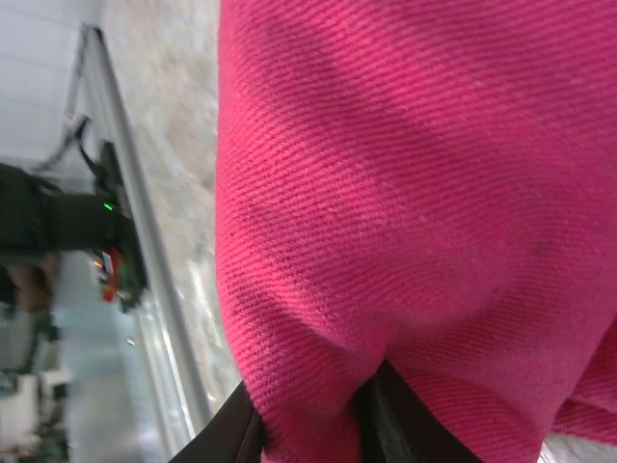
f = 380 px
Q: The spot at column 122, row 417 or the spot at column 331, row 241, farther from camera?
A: spot at column 122, row 417
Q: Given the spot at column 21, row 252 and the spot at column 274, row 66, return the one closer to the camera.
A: spot at column 274, row 66
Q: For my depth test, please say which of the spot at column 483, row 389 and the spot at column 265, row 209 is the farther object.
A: spot at column 483, row 389
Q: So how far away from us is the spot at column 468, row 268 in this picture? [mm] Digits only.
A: 73
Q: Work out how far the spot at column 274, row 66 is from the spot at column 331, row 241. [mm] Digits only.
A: 31
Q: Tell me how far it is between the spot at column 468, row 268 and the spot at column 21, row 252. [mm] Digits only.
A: 390
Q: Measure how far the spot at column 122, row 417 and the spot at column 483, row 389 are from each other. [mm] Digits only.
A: 467
